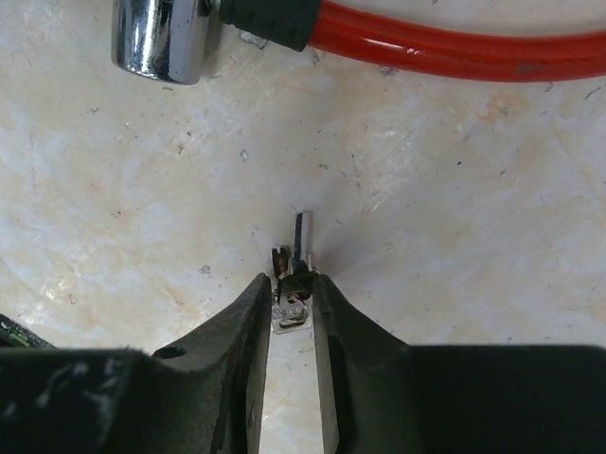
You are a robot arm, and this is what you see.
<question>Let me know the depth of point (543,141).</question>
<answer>around 0.128 metres</answer>
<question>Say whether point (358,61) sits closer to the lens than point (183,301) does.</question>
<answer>yes</answer>
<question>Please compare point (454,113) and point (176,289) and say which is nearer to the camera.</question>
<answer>point (454,113)</answer>
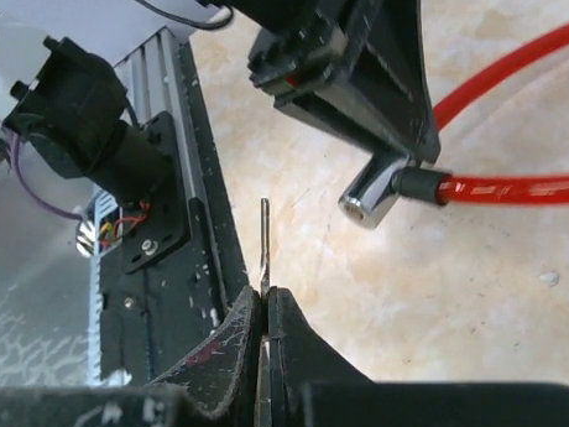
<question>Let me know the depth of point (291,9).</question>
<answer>around 0.215 metres</answer>
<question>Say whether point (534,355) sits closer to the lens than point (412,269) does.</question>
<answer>yes</answer>
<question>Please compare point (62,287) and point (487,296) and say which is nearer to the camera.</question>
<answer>point (487,296)</answer>
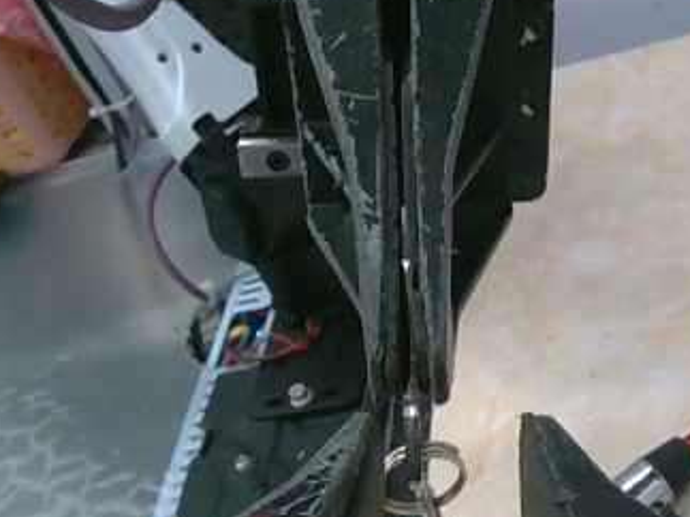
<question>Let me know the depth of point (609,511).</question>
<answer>around 0.092 metres</answer>
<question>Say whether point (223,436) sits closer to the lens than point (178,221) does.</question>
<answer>yes</answer>
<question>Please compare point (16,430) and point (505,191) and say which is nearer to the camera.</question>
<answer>point (505,191)</answer>
